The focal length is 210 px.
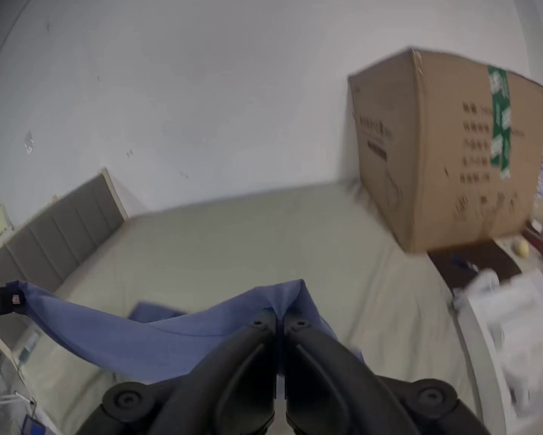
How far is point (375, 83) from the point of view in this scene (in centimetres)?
52.4

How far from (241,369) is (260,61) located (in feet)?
3.523

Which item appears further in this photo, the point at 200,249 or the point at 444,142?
the point at 200,249

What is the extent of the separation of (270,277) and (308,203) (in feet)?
1.384

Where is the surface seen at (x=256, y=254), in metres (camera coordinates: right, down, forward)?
(-0.048, 0.112, 0.650)

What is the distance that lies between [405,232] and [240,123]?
2.784 feet

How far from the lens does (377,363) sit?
288mm

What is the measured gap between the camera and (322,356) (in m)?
0.065

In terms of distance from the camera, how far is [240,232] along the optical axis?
0.784 m

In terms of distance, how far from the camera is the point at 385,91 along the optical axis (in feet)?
1.533

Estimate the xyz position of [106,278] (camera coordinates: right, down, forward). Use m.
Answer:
(-0.678, 0.243, 0.687)

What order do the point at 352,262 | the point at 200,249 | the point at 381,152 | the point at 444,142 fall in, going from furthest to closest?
the point at 200,249
the point at 381,152
the point at 352,262
the point at 444,142

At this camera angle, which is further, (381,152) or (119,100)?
(119,100)

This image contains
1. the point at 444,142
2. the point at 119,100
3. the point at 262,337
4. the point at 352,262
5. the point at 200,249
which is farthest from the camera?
the point at 119,100

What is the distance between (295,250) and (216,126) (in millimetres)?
742

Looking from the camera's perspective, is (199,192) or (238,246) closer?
(238,246)

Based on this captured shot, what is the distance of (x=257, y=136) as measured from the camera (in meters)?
0.995

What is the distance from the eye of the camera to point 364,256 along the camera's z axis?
0.536 metres

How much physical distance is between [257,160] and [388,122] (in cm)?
67.8

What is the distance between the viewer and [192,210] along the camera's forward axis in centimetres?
109.6

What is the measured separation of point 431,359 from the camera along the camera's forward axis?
0.253 metres

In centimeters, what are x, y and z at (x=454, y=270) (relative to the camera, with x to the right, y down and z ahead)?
(46.2, 13.1, 40.1)

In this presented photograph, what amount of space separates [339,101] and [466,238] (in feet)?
2.535
